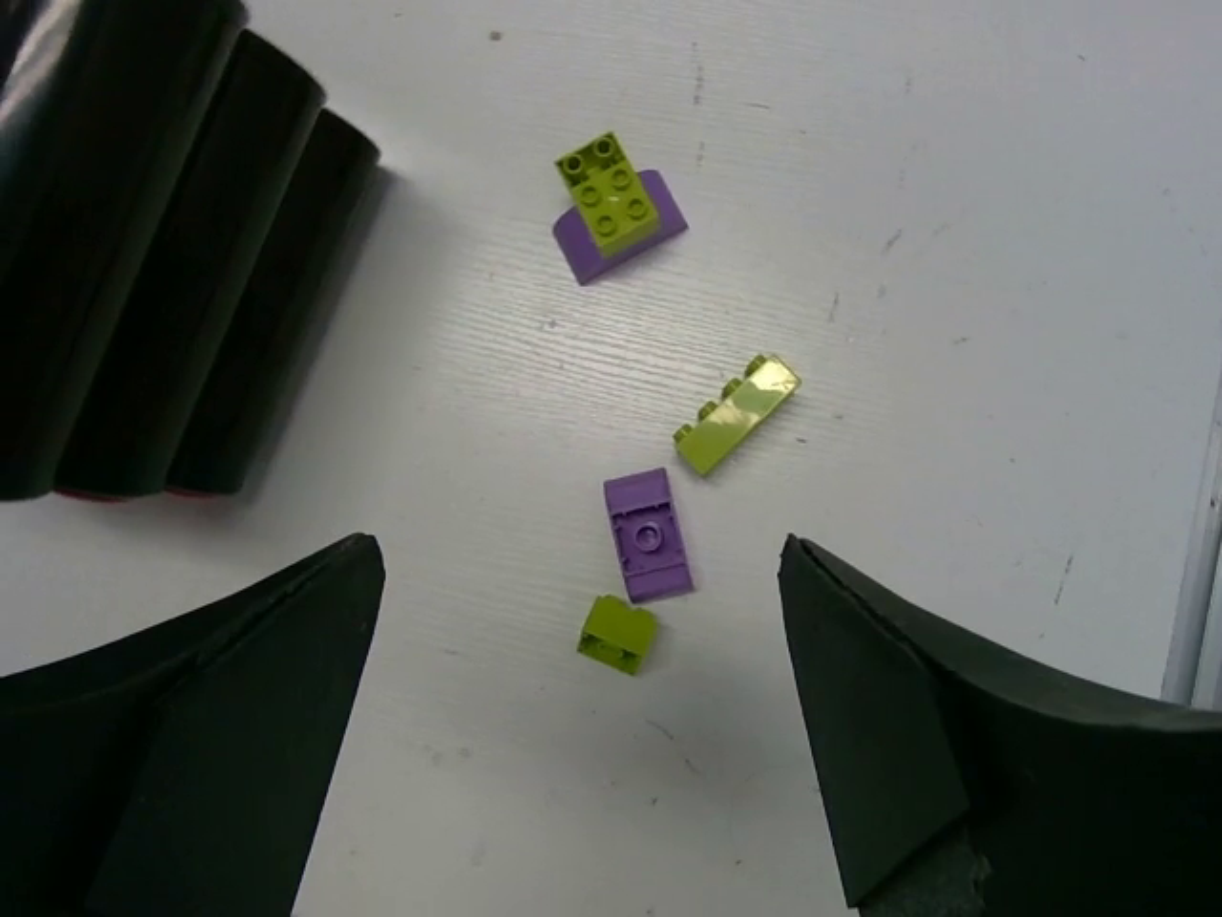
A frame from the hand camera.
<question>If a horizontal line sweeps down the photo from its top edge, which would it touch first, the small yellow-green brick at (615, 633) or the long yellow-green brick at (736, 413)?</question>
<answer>The long yellow-green brick.</answer>
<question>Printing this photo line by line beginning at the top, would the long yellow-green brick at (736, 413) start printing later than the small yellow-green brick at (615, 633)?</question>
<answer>No.</answer>
